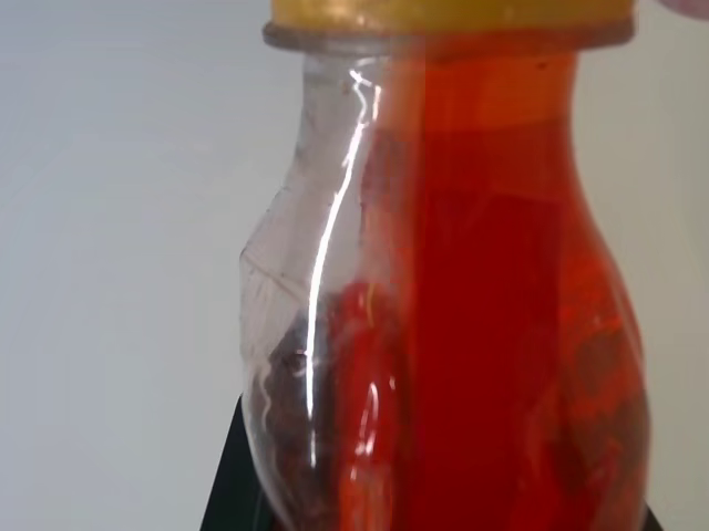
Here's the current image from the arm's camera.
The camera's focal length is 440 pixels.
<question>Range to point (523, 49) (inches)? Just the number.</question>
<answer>8.9</answer>
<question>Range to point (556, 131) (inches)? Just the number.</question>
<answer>9.1</answer>
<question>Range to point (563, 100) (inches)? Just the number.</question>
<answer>9.1</answer>
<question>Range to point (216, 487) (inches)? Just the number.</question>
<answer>2.4</answer>
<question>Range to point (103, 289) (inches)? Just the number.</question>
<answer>11.9</answer>
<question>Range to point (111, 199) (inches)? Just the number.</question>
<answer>11.8</answer>
